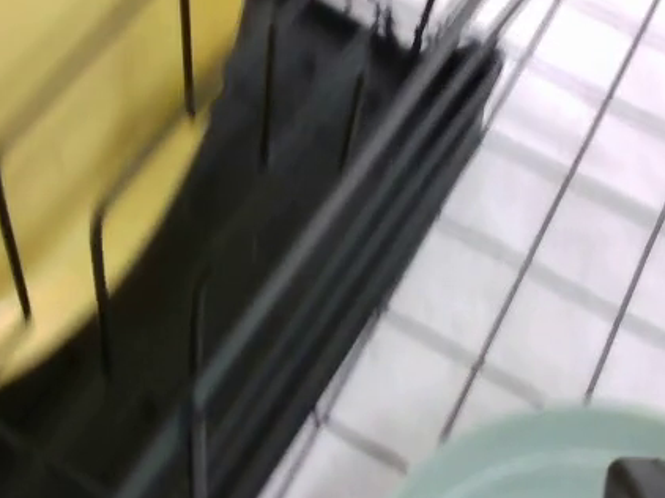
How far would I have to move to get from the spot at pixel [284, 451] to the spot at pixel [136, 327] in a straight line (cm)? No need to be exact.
6 cm
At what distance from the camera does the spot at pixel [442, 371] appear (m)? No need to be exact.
0.33 m
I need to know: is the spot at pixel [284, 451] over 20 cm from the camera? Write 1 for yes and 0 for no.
1
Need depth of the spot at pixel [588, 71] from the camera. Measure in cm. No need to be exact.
42 cm
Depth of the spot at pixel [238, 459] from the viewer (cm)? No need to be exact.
29 cm
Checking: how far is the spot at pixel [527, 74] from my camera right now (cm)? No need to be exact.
41 cm
